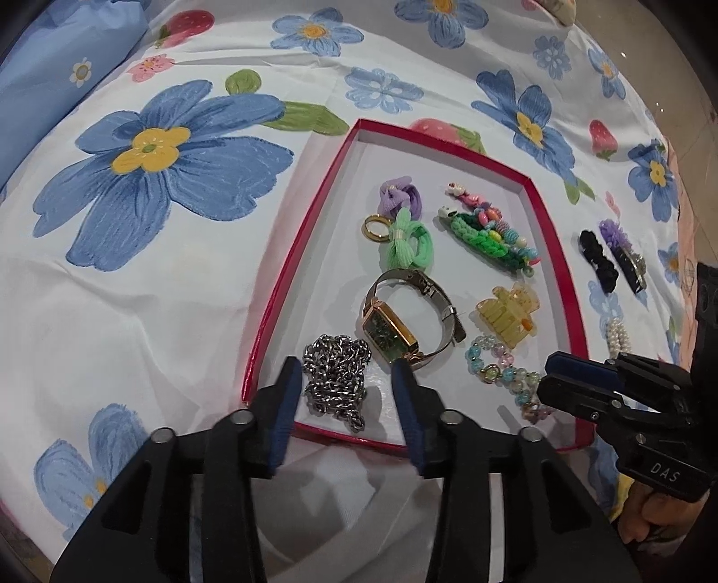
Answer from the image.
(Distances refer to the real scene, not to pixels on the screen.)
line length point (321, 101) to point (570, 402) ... 37.3 cm
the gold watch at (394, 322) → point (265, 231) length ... 10.5 cm
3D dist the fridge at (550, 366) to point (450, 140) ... not in frame
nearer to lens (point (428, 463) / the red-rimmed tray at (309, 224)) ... point (428, 463)
